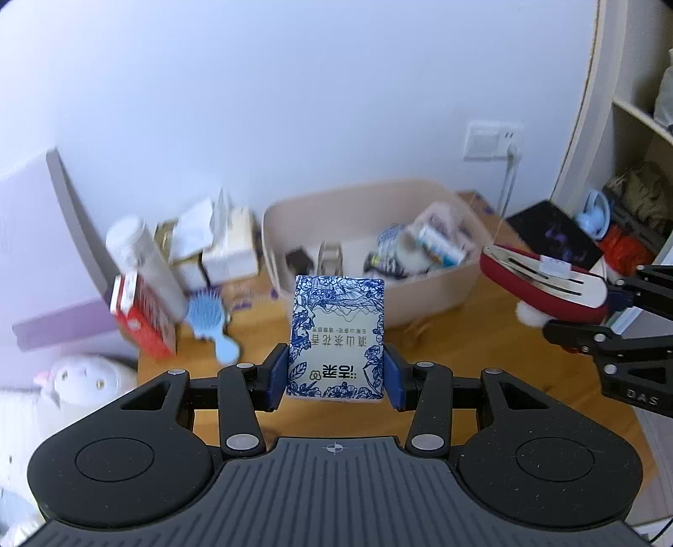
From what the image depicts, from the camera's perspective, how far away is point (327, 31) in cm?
37.7

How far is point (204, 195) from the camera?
53.1cm

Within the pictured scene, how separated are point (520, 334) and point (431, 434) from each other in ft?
1.427

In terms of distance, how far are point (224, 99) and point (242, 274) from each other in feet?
0.965

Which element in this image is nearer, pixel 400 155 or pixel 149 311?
pixel 149 311

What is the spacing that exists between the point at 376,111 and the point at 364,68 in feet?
0.268

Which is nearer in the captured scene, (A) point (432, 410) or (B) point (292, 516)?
(B) point (292, 516)

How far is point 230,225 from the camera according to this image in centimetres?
50.5

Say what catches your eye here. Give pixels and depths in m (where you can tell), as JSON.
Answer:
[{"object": "beige bin", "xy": [379, 261], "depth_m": 0.457}, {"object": "wooden table", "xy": [484, 345], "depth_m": 0.409}, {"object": "red carton", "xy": [143, 320], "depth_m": 0.352}, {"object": "white flask", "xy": [143, 261], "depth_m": 0.358}, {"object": "blue hairbrush", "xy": [210, 324], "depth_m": 0.431}, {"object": "red hair clip", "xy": [543, 280]}]

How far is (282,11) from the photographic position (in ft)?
1.114

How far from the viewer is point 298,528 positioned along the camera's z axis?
0.128 ft

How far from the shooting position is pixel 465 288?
0.403 m

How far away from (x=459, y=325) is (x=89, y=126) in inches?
27.49

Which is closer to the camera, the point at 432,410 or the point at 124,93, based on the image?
the point at 432,410

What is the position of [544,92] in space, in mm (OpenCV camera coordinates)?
(440, -402, 485)

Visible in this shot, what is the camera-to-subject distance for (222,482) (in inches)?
1.86

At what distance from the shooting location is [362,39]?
394mm

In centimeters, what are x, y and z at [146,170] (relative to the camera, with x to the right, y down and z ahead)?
(-34.9, -19.4, 46.4)
